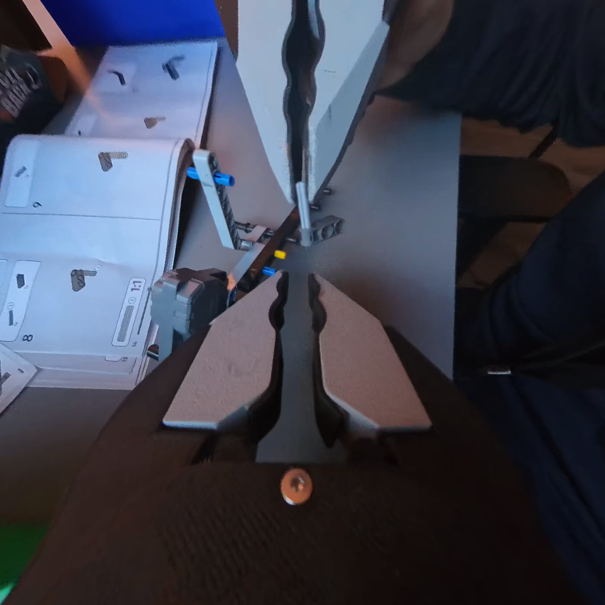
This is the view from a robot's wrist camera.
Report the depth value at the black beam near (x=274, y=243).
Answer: 17.6 centimeters
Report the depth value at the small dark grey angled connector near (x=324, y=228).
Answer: 12.5 centimeters
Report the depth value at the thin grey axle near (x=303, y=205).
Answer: 11.2 centimeters
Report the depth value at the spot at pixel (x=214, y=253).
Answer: 19.6 centimeters
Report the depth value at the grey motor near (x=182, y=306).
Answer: 12.4 centimeters
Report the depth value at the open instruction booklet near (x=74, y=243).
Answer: 18.4 centimeters
